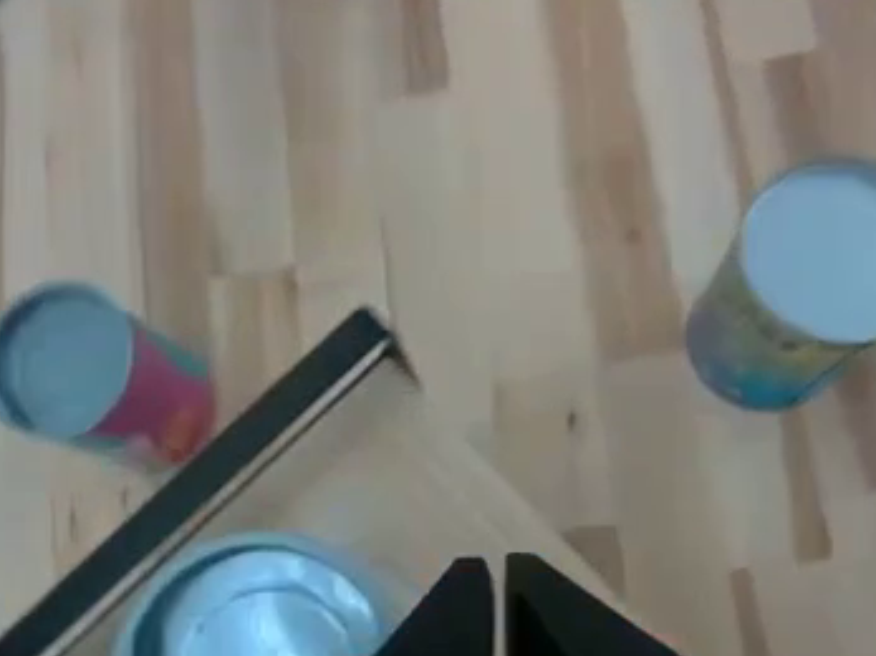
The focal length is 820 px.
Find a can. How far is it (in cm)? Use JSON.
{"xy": [831, 268], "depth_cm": 27.4}
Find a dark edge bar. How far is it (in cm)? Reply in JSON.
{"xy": [362, 331], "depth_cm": 20.2}
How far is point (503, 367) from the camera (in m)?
0.38
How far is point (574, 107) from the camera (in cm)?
40.2
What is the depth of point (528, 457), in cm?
37.5
